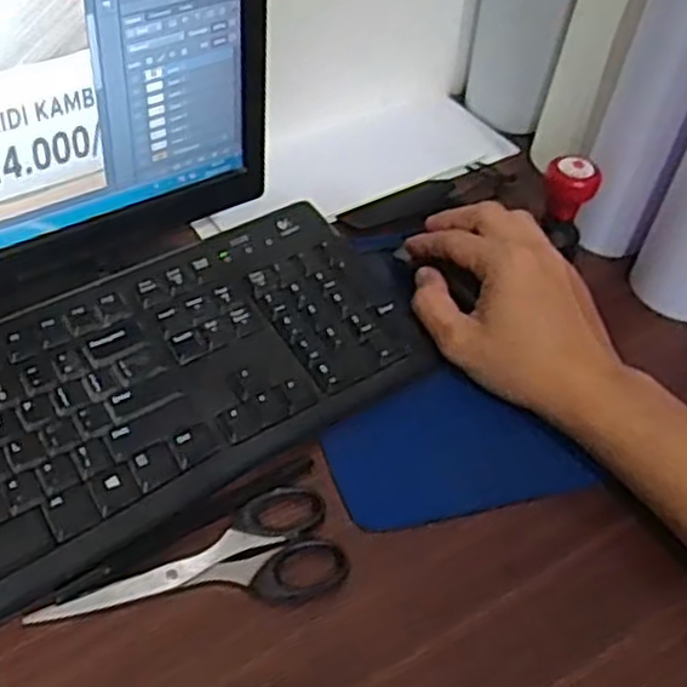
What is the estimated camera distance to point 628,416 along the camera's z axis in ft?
1.558

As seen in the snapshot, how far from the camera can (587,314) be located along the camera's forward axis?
1.685ft

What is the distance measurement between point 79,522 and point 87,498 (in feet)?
0.040

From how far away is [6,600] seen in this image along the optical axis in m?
0.406

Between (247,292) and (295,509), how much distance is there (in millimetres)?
136

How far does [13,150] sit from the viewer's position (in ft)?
1.301

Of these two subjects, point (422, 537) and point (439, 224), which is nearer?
point (422, 537)

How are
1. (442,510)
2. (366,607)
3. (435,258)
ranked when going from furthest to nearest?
(435,258) > (442,510) > (366,607)

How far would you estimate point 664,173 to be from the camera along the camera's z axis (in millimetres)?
568

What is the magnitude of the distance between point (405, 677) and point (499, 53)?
0.483m

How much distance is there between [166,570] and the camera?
0.430 meters

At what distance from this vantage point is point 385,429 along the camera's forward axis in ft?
1.638

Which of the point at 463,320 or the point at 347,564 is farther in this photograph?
the point at 463,320

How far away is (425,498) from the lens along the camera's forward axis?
48.1cm

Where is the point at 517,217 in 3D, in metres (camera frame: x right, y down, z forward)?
(0.106, -0.079, 0.538)

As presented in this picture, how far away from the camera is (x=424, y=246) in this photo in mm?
550

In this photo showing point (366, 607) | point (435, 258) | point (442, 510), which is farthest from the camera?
point (435, 258)

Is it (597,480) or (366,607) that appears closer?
(366,607)

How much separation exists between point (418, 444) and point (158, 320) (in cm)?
16.4

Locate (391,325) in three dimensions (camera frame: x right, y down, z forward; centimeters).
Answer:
(2.8, -1.2, 52.8)

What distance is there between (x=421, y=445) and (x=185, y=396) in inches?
5.27

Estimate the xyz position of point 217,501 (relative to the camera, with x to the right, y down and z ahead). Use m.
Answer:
(-0.066, 0.080, 0.450)

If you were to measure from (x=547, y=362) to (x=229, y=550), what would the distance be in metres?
0.197
